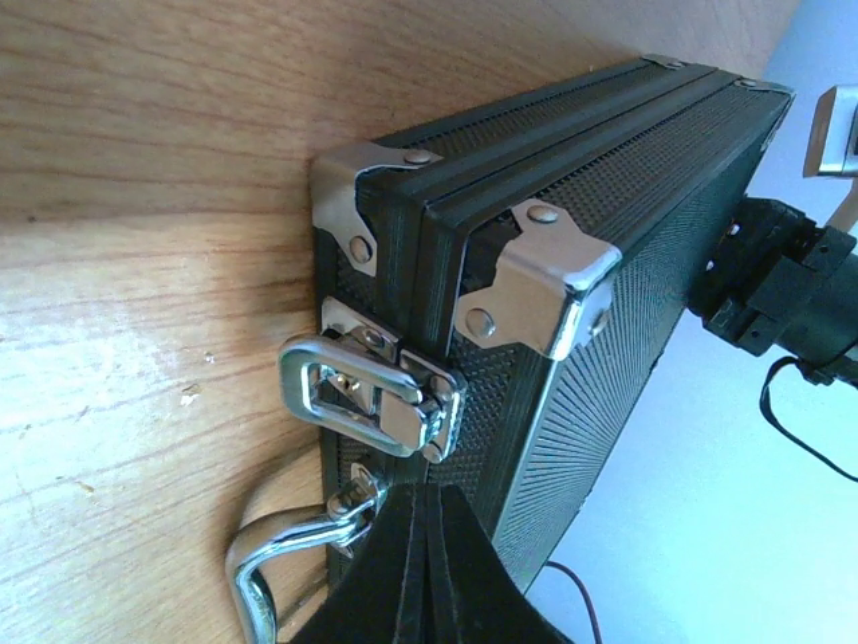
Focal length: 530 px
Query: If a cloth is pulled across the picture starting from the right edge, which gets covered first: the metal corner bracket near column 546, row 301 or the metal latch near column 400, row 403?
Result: The metal corner bracket
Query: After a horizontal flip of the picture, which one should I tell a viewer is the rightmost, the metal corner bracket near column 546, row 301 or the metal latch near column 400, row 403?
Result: The metal latch
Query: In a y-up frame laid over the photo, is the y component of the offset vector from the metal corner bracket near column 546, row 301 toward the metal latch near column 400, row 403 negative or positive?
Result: Negative
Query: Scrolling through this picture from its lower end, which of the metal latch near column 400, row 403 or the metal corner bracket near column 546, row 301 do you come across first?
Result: The metal latch
